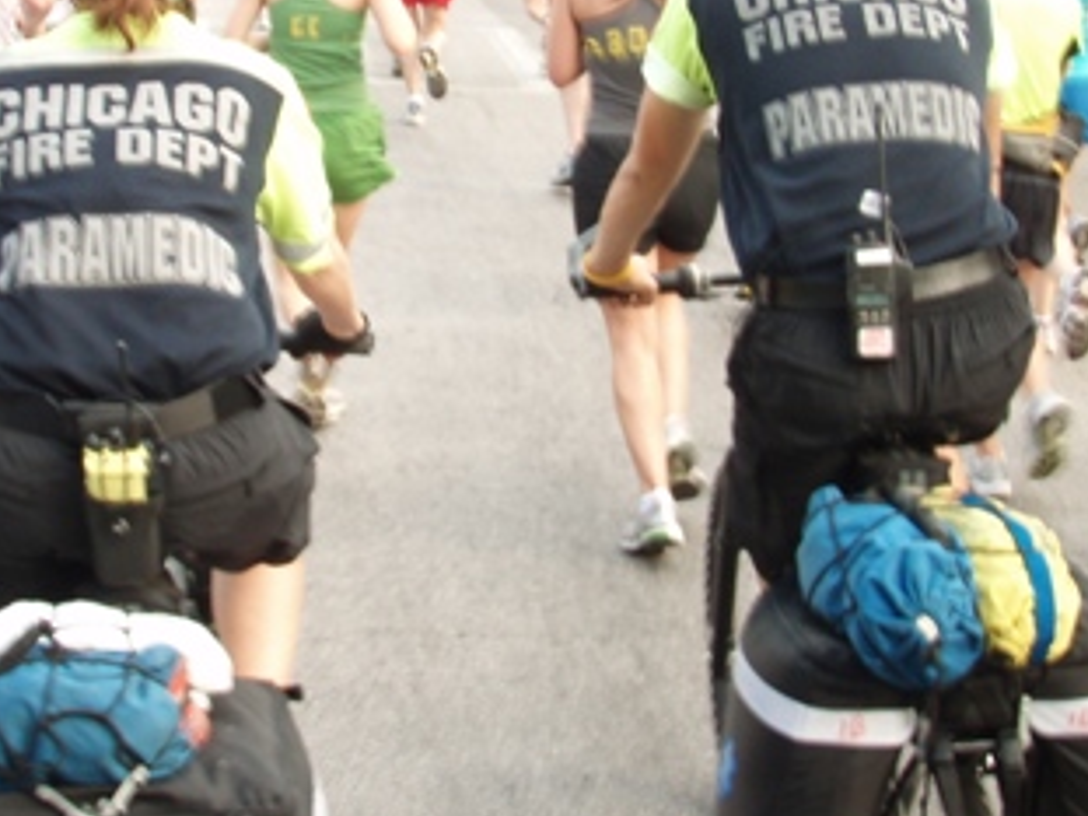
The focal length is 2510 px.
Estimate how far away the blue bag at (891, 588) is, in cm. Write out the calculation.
Opposite edges: (809, 499), (976, 666)
Actual size ≈ 31.6 cm
Size in the image = √((976 − 809)² + (666 − 499)²) = 236 px
Depth = focal length × actual size / size in the image = 2510 × 31.6 / 236 = 336.1 cm
